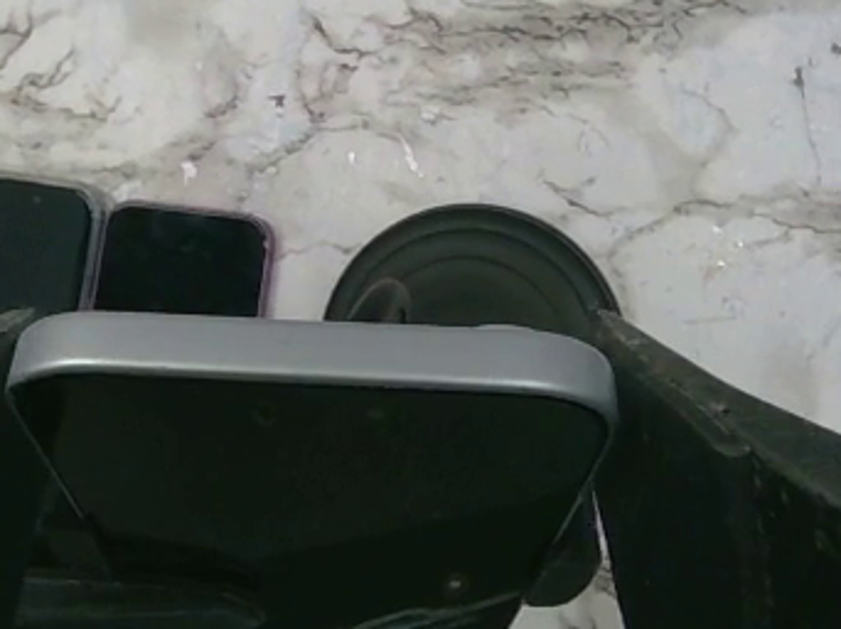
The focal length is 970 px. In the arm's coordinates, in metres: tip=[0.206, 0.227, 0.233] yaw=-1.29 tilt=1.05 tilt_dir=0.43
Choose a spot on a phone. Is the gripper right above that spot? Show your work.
Phone: at (170, 256)
Going straight down, the gripper lands at: (311, 339)
Gap right in the picture ≈ -0.123 m
Gap up in the picture ≈ 0.041 m
Picture right, in the arm's axes = (cos(yaw), sin(yaw)) = (cos(-1.29), sin(-1.29)) = (0.277, -0.961)
Picture up, in the arm's axes = (-sin(yaw), cos(yaw)) = (0.961, 0.277)
Move = gap right · picture right + gap up · picture up = -0.123 · (0.277, -0.961) + 0.041 · (0.961, 0.277) = (0.005, 0.130) m
New position = tip + move = (0.206, 0.227) + (0.005, 0.130) = (0.211, 0.357) m
Distance to move = √(0.005² + 0.130²) = 0.130 m
Lined up (within 0.02 m)? 0.130 ≥ 0.02, so no
